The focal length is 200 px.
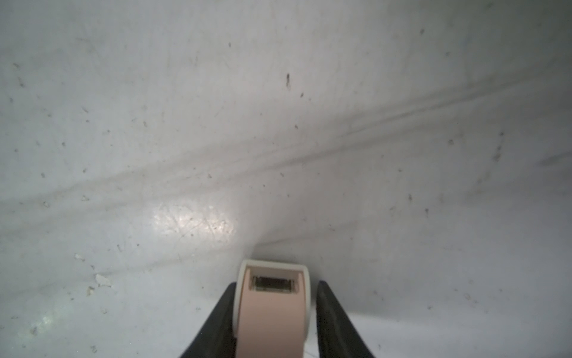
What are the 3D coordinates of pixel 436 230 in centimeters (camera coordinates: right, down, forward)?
(6.9, 2.1, 8.7)

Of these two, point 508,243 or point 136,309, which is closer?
point 508,243

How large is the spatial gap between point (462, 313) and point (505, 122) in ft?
0.274

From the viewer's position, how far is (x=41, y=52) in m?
0.077

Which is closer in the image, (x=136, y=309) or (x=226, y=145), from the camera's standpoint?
(x=226, y=145)

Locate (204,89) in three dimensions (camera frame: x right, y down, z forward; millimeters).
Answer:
(-28, -32, 78)

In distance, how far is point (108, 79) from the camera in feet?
0.257

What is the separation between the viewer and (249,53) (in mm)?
74

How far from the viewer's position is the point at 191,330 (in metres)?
0.109

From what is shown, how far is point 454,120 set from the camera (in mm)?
76

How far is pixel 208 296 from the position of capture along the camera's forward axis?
103mm

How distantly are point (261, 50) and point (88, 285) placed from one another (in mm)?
138

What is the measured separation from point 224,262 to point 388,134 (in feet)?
0.295

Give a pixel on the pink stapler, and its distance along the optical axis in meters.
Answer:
(270, 313), 0.071 meters

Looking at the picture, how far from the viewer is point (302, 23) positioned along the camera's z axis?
0.231 ft

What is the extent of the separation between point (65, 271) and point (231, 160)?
0.106 m

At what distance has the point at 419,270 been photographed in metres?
0.092
